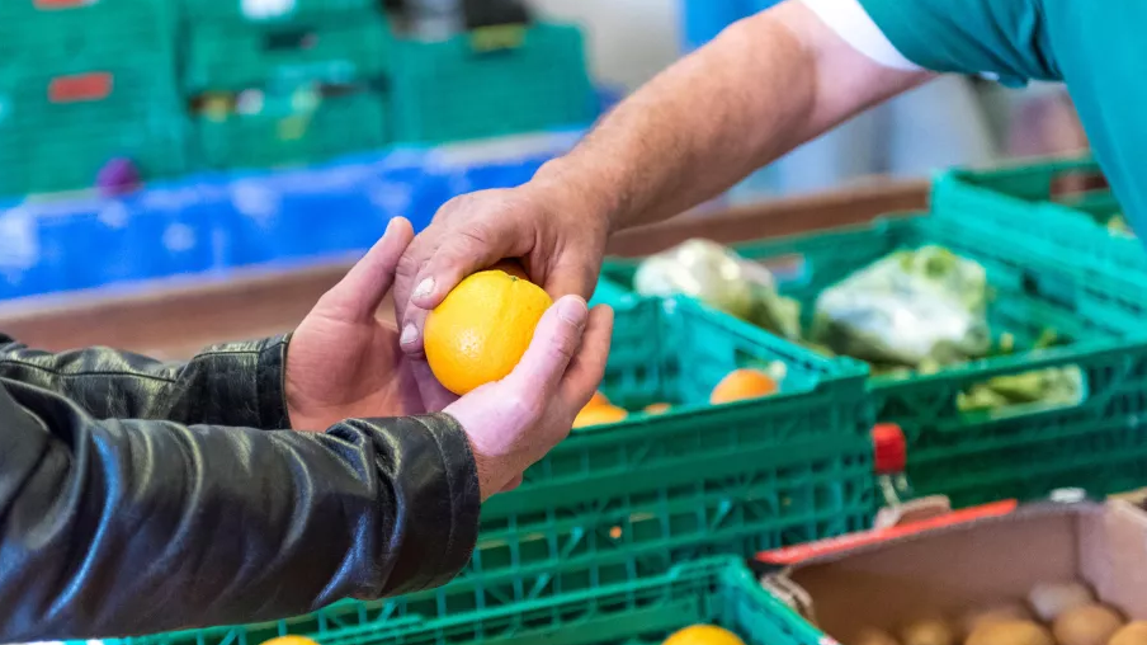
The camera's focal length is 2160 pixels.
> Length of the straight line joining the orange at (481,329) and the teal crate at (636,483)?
approximately 0.23 m
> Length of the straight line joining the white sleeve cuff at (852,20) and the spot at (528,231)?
approximately 0.33 m
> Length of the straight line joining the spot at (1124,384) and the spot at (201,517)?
approximately 0.78 m
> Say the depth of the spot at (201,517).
approximately 1.08 m
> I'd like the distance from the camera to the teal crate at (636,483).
approximately 1.44 m
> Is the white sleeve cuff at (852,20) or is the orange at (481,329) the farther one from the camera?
the white sleeve cuff
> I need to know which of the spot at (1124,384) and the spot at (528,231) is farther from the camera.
the spot at (1124,384)
